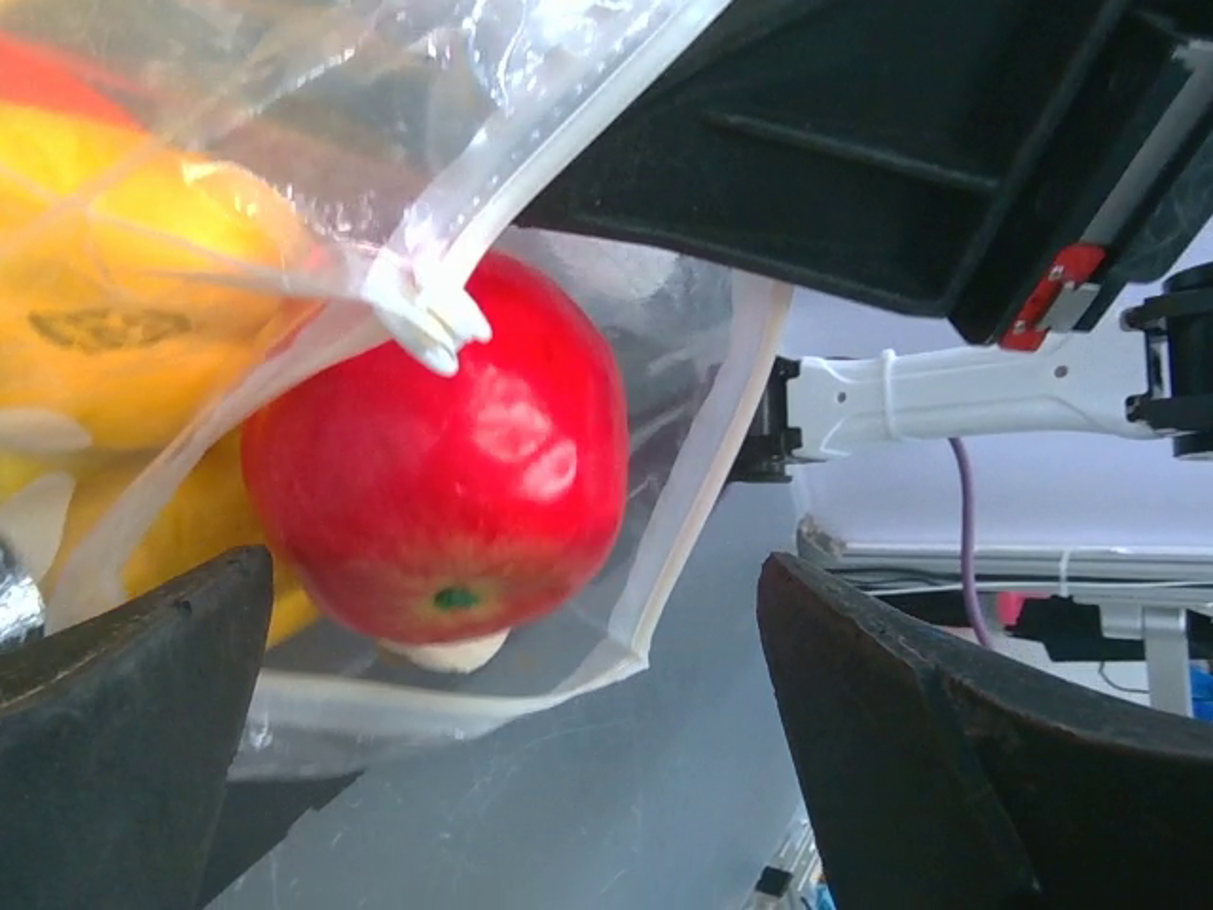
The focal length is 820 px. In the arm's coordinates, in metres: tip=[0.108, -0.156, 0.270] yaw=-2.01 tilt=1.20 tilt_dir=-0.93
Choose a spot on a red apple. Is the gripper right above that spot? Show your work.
Red apple: at (434, 484)
Going straight down, the gripper lands at: (510, 560)
Offset right in the image ≈ -0.023 m
Offset up in the image ≈ 0.013 m
Image right, in the arm's axes = (cos(yaw), sin(yaw)) = (cos(-2.01), sin(-2.01)) = (-0.425, -0.905)
Image up, in the arm's axes = (-sin(yaw), cos(yaw)) = (0.905, -0.425)
Move = offset right × image right + offset up × image up = -0.023 × (-0.425, -0.905) + 0.013 × (0.905, -0.425) = (0.022, 0.015) m
Target = tip + move = (0.108, -0.156) + (0.022, 0.015) = (0.130, -0.141) m
Length of the move = √(0.022² + 0.015²) = 0.027 m
Lined up (within 0.02 m)? 0.027 ≥ 0.02, so no
